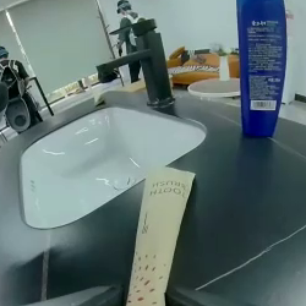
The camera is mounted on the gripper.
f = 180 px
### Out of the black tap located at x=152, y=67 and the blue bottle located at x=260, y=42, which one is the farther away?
The black tap is further.

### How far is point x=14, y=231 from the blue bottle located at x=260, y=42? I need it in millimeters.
About 361 millimeters, straight-line.

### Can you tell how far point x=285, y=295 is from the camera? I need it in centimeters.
Around 8.3 centimeters.

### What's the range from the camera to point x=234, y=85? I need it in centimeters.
Roughly 177.3 centimeters.

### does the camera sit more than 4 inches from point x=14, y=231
Yep.

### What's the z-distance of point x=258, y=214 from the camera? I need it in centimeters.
Close to 14.5 centimeters.

